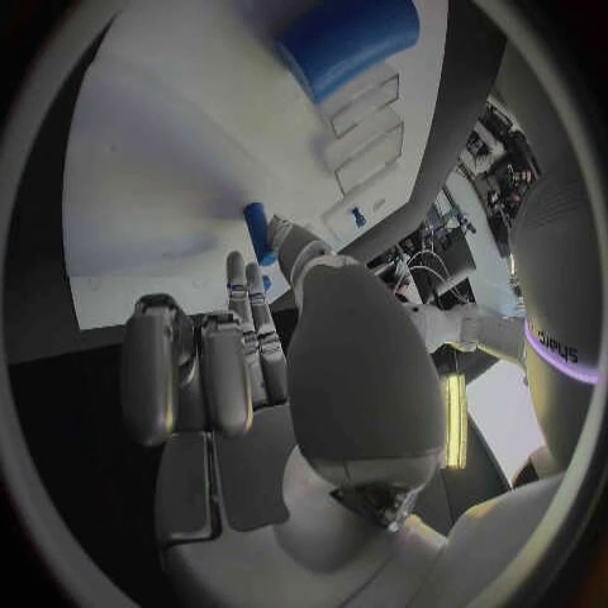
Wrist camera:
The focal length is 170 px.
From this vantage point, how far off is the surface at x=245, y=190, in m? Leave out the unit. 0.112
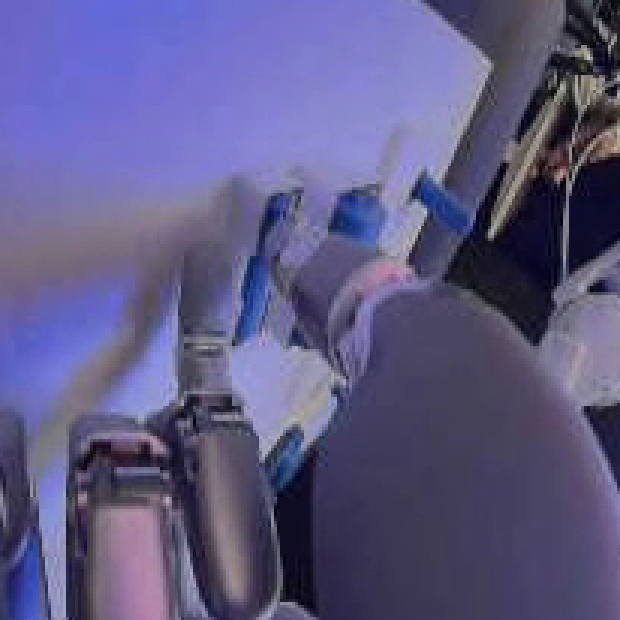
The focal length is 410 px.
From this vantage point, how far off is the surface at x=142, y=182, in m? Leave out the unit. 0.098
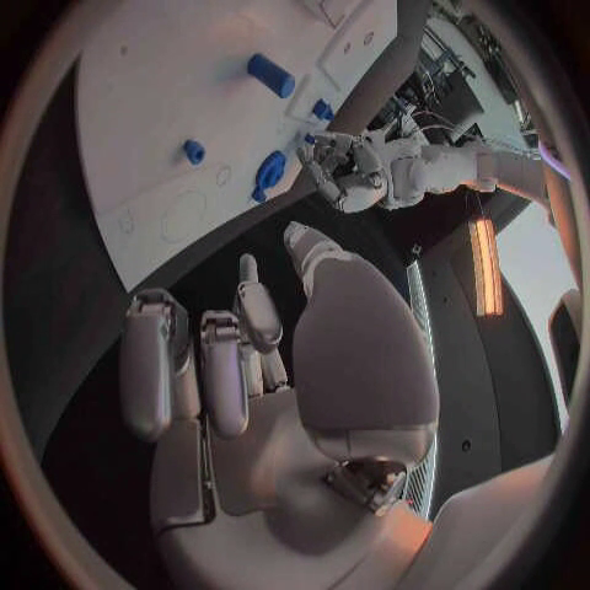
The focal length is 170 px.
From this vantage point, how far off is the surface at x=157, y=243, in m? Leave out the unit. 0.151
